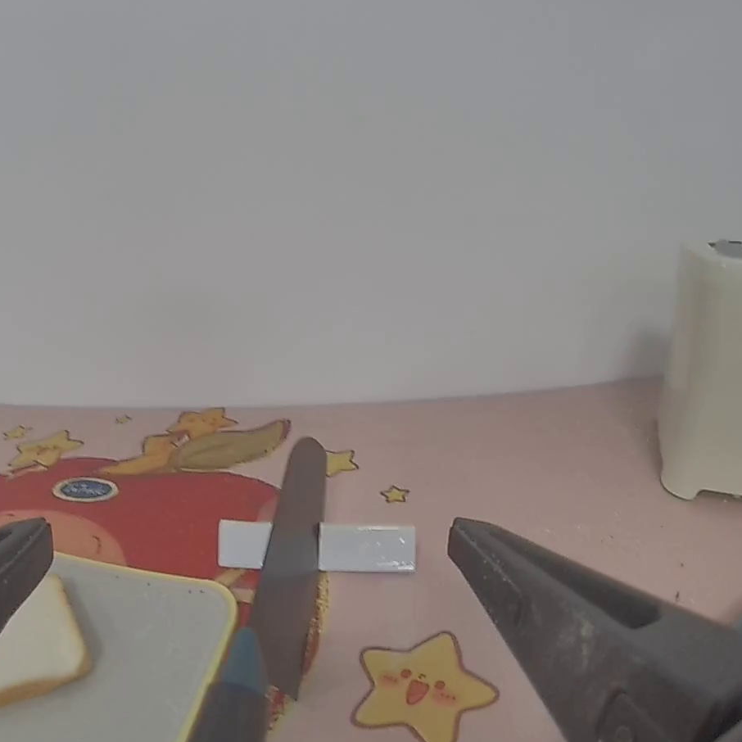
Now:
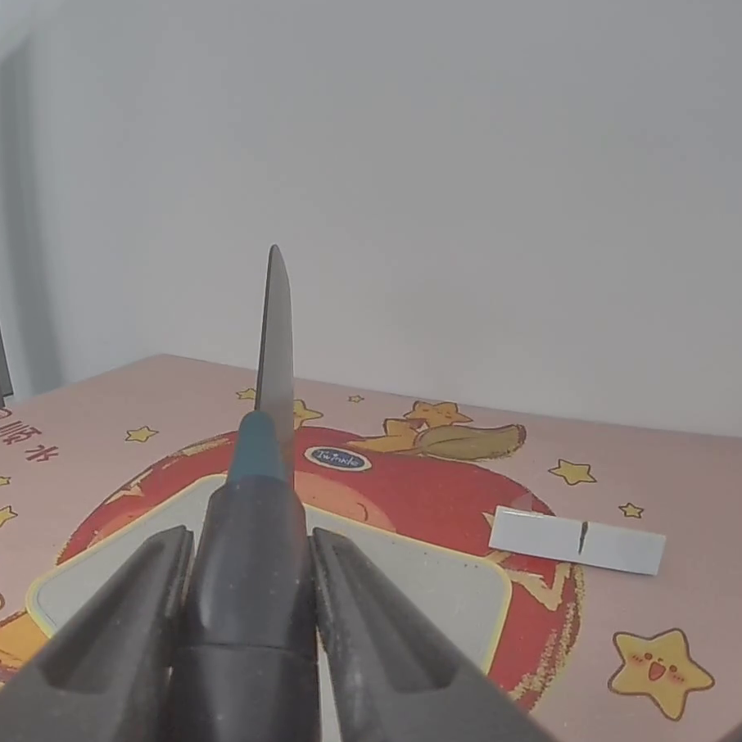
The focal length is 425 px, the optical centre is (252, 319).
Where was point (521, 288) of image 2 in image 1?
[263, 279]
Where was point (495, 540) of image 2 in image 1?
[225, 558]
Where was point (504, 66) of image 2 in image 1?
[222, 55]
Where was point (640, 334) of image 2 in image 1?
[393, 306]
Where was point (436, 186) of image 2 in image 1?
[165, 187]
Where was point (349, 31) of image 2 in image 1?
[75, 38]
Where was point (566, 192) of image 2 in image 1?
[294, 174]
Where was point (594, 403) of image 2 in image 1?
[362, 383]
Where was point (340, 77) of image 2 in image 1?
[67, 86]
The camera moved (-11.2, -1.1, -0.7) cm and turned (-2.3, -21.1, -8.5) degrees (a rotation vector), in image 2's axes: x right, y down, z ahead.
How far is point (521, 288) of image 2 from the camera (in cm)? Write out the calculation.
Match in image 1: (263, 279)
Lens distortion: too large to triangulate
Estimated depth ≈ 40.7 cm
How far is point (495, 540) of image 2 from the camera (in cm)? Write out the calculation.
Match in image 1: (225, 558)
Lens distortion: too large to triangulate
Estimated depth ≈ 24.1 cm
